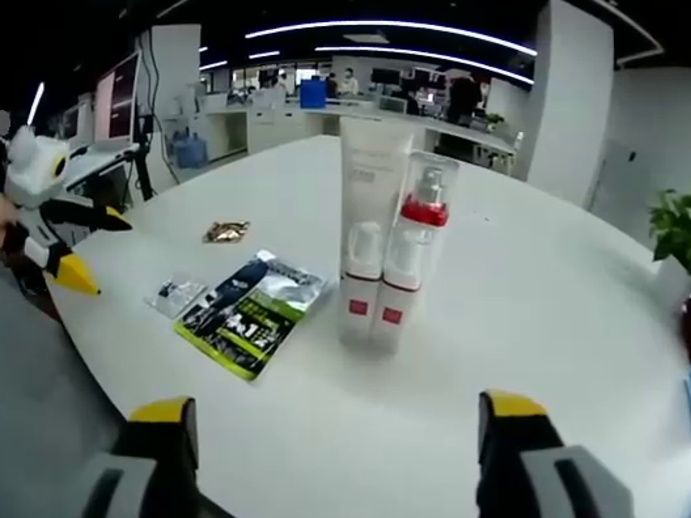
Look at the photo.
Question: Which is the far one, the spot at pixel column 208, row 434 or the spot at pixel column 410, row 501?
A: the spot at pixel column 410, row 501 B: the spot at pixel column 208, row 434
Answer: B

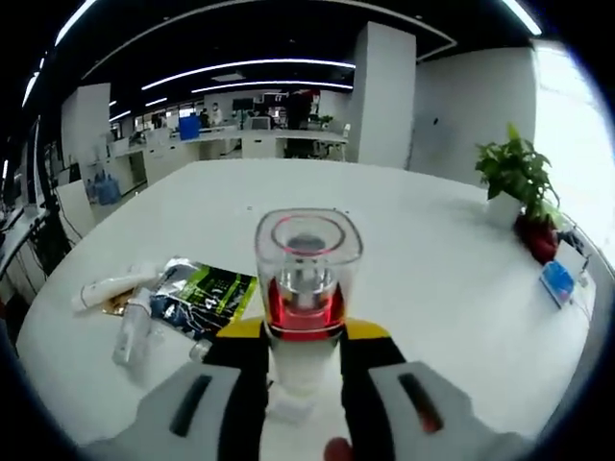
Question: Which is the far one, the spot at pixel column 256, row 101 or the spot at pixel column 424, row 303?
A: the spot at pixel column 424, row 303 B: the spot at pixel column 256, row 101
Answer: B

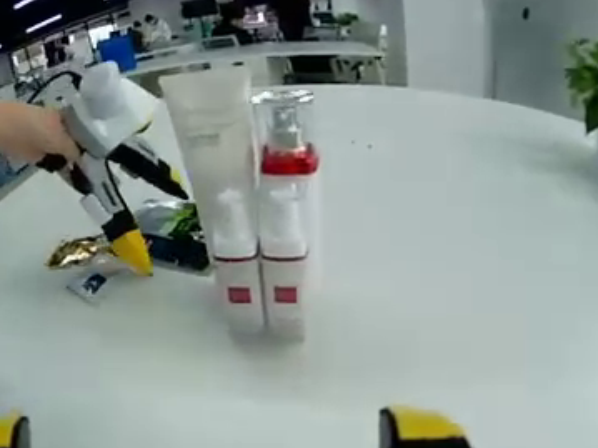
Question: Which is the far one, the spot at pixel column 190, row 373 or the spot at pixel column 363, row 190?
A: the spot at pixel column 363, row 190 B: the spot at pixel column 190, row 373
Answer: A

